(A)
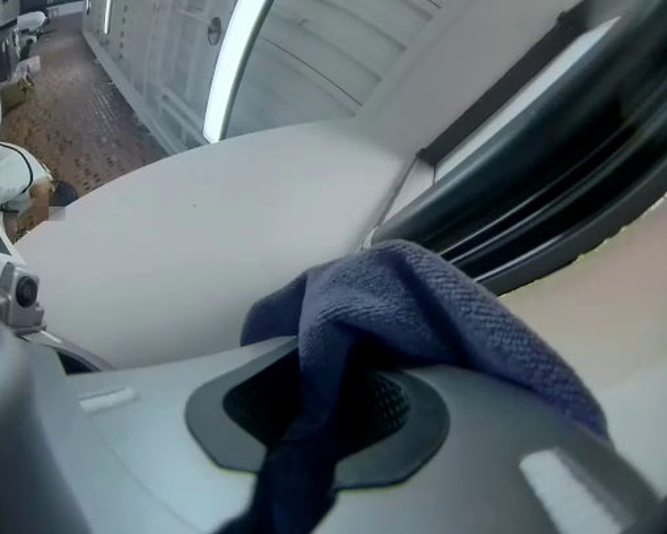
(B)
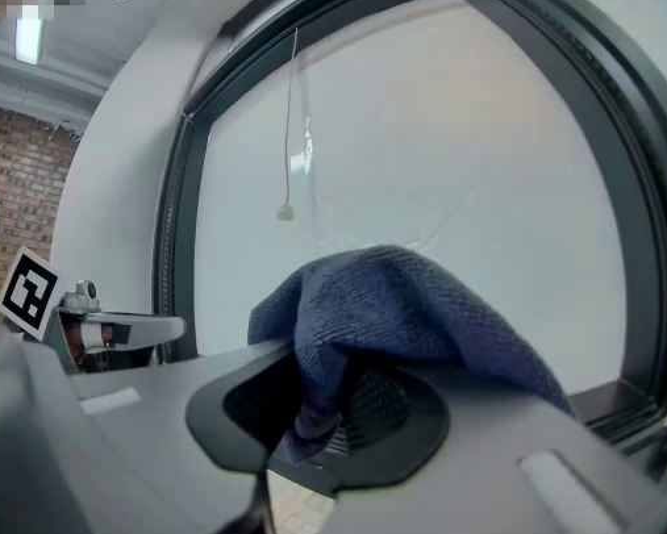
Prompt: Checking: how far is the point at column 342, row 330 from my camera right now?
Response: 7.5 cm

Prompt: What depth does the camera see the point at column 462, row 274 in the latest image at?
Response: 19.7 cm

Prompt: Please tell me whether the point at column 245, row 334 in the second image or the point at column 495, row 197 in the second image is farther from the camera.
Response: the point at column 245, row 334 in the second image

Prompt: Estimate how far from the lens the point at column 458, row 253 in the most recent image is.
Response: 19.9 cm

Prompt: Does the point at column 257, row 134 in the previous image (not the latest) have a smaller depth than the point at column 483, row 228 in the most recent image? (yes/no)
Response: no

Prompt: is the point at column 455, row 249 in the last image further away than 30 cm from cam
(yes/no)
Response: no

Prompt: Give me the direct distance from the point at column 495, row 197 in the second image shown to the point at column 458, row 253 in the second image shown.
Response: 7.6 cm

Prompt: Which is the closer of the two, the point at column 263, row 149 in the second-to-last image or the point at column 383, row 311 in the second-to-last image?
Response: the point at column 383, row 311 in the second-to-last image

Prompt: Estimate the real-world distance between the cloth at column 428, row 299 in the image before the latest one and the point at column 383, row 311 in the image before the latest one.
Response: 1.7 cm

